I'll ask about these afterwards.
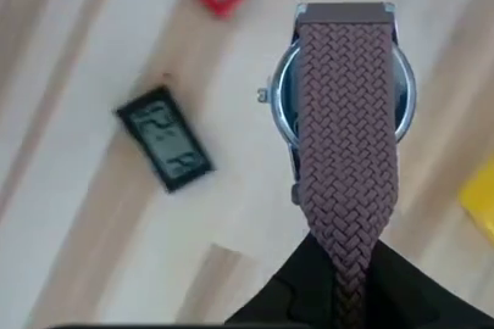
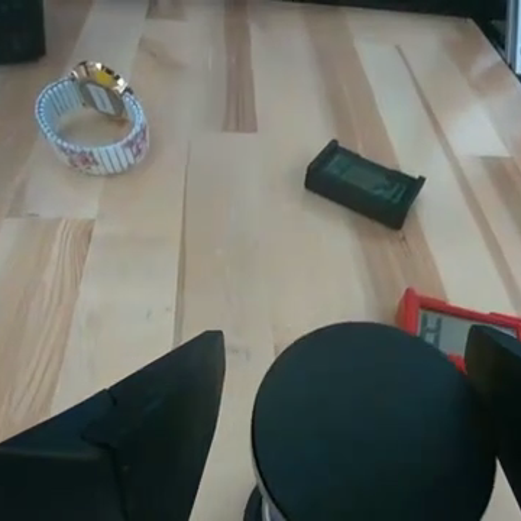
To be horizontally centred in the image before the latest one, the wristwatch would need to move left.
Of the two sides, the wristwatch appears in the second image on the left.
